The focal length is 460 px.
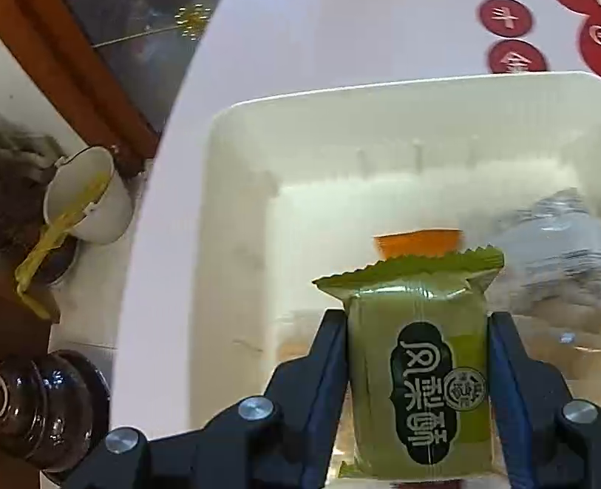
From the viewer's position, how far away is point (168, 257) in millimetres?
328

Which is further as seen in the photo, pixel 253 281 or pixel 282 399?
pixel 253 281

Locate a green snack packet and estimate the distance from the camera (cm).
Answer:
(425,376), 10.5 cm

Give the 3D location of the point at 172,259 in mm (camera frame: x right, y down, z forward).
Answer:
(-95, 12, 327)

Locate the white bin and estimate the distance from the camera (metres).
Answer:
[414, 106], 0.247 metres

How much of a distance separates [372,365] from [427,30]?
0.35 metres

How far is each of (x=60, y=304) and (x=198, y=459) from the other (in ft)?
4.46

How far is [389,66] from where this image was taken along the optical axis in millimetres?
351

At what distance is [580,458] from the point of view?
0.06 metres

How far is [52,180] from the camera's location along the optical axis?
1178mm

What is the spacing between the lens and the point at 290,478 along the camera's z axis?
0.07m

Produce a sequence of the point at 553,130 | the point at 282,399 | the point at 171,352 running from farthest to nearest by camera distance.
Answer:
1. the point at 171,352
2. the point at 553,130
3. the point at 282,399

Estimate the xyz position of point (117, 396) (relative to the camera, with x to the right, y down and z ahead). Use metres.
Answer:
(-0.135, 0.107, 0.293)

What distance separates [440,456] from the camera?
10.4cm

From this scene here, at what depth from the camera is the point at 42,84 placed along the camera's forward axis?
37.94 inches

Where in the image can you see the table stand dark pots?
(37, 405)

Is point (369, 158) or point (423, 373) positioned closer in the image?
point (423, 373)

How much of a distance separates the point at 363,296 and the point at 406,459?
0.145 ft

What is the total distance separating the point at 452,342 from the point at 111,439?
8.0 centimetres

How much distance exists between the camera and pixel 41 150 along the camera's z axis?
1170 millimetres
